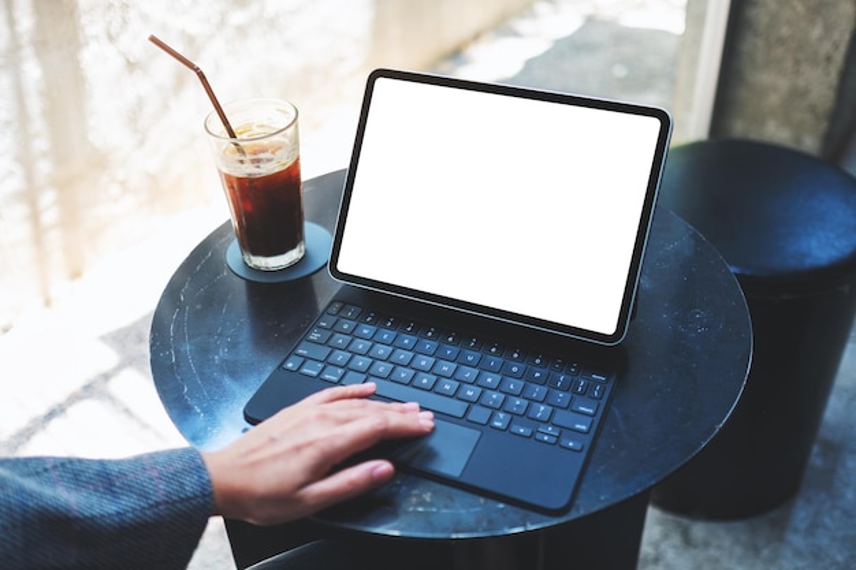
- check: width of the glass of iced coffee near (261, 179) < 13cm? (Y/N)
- Y
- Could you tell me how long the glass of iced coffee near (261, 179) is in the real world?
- 15.9cm or so.
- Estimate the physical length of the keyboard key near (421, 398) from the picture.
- I'd say 7.8cm.
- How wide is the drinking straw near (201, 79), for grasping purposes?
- Roughly 0.5cm.
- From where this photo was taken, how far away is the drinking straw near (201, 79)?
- Depth: 118.8cm.
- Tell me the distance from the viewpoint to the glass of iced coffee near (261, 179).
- Maybe 120.2cm.
